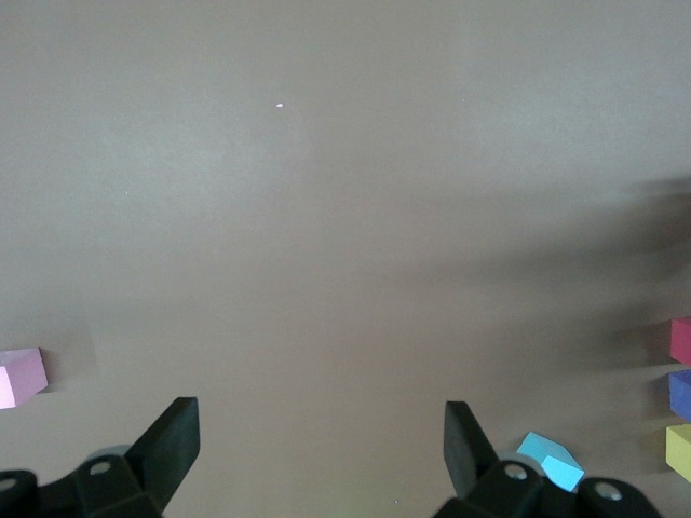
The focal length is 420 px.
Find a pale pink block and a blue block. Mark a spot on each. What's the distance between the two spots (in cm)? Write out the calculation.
Pale pink block: at (23, 372), depth ≈ 56.9 cm
Blue block: at (563, 469), depth ≈ 58.2 cm
Gap in the image plane ≈ 76.0 cm
Depth gap = 58.2 − 56.9 = 1.3 cm
Straight-line distance = √(gap in the image plane² + depth gap²) = √(76.0² + 1.3²) = 76.0 cm
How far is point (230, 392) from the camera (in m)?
0.616
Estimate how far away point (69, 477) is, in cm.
10.7
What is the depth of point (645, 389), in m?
0.624
